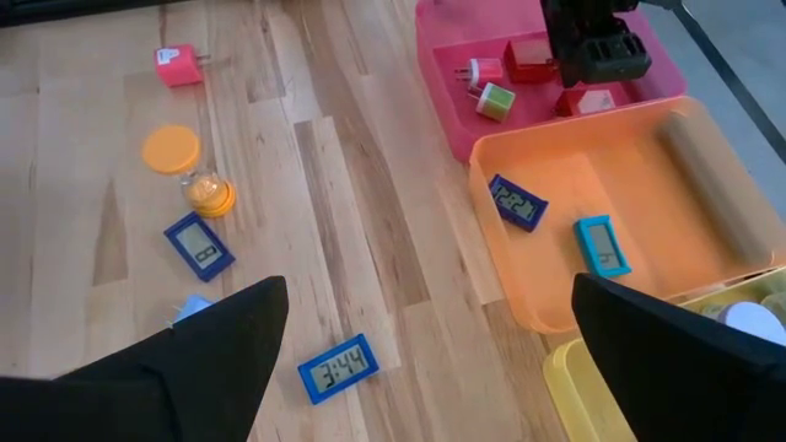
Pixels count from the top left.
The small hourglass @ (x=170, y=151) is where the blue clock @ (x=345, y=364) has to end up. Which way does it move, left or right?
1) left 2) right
1) left
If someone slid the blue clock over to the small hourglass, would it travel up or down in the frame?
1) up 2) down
1) up
